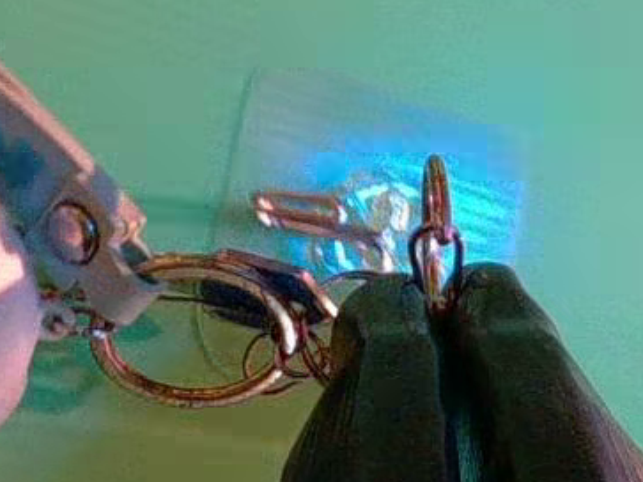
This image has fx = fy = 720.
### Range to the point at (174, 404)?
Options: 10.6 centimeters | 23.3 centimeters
10.6 centimeters

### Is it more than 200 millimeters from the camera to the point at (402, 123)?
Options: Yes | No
No

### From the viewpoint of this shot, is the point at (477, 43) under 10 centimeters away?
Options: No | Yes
No

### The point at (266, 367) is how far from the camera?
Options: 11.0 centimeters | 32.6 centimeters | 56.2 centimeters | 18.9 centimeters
11.0 centimeters

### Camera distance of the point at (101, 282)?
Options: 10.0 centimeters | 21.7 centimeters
10.0 centimeters

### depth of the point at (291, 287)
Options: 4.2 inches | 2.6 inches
4.2 inches

